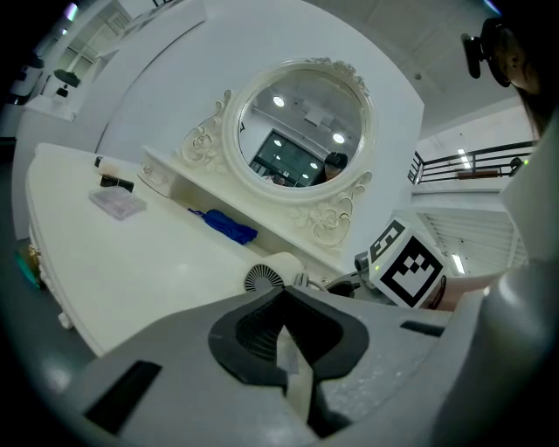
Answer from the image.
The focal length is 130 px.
Prompt: Which one is farther, camera-wise: the surface at <192, 257> or the surface at <394, 293>?
Response: The surface at <192, 257> is farther.

Prompt: 52 cm — is the surface at <217, 251> closer than that to the camera? Answer yes or no.
Response: Yes

Prompt: Camera-to-surface at <201, 227> range?
Response: Looks like 28.4 cm.

Prompt: Could you check if the surface at <193, 194> is closer to the camera than 60 cm? Answer yes or no.
Response: Yes

Prompt: I'd like the distance from the camera to the surface at <192, 198>.
Response: It's 36.5 cm away.

Prompt: What's the spatial distance between the surface at <217, 251> and the surface at <193, 194>?
Response: About 23.6 cm apart.

Prompt: Depth of the surface at <248, 104> from the viewer?
Response: Close to 38.1 cm.

